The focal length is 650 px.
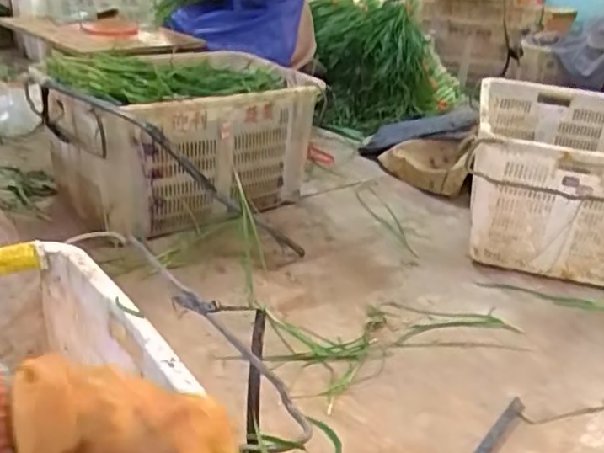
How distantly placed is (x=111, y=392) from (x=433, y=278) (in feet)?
4.267

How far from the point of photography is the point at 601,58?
2.399m

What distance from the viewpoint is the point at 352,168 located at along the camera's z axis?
211.9 centimetres

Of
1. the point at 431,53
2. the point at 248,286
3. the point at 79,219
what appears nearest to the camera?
the point at 248,286

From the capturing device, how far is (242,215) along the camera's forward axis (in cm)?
163.5

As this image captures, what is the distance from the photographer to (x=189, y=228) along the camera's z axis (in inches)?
65.51

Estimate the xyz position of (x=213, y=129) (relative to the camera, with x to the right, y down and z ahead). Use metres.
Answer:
(-0.210, -0.231, 1.537)

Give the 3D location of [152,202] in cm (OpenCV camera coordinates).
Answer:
(-37.2, -6.0, 160.9)

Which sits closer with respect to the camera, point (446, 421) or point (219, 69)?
point (446, 421)

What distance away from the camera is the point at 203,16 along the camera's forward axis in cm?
207.5

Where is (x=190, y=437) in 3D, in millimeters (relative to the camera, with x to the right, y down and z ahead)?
(-59, 112, 345)

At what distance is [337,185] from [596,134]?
811mm

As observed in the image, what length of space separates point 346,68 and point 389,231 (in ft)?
2.691

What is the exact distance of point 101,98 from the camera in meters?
1.525

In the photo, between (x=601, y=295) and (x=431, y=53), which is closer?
(x=601, y=295)

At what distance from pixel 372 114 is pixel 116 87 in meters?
1.064

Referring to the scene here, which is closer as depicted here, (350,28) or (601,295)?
(601,295)

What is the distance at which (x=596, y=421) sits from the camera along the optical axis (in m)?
1.167

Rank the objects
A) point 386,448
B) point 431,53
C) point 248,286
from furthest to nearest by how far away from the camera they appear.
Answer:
point 431,53 → point 248,286 → point 386,448

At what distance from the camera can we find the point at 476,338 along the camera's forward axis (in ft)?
4.473

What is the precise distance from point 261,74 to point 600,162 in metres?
0.901

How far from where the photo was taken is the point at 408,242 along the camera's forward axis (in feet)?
5.842

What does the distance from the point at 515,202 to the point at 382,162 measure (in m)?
0.631
